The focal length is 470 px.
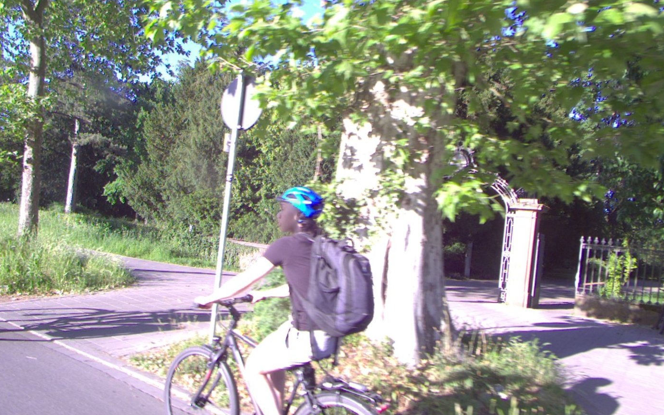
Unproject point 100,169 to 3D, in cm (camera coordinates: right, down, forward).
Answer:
(-3129, -487, 6292)

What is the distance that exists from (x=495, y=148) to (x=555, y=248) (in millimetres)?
39382

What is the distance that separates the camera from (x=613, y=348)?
825 centimetres

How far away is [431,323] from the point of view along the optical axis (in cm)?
477

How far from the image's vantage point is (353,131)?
5171 millimetres

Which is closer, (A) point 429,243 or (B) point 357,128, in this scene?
(A) point 429,243

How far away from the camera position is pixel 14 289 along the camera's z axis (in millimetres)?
7426

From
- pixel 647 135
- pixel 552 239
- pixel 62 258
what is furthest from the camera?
pixel 552 239

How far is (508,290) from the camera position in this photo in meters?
14.8

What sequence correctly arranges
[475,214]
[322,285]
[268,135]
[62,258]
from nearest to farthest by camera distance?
[322,285]
[475,214]
[268,135]
[62,258]

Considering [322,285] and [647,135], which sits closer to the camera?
[322,285]

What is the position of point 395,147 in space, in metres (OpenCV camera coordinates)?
(0.65, -0.59, 4.92)

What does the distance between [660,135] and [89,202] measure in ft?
225

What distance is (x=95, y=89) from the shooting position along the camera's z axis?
12.4 metres

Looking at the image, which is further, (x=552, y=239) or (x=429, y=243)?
(x=552, y=239)

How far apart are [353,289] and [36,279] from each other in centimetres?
770

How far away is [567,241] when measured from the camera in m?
38.1

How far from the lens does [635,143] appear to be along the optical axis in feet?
16.1

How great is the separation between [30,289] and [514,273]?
12866 millimetres

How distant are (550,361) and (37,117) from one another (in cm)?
1048

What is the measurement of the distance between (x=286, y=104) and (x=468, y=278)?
2433 cm

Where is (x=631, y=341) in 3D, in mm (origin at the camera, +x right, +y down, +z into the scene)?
(5917, 2550, 9436)

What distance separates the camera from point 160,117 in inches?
1629
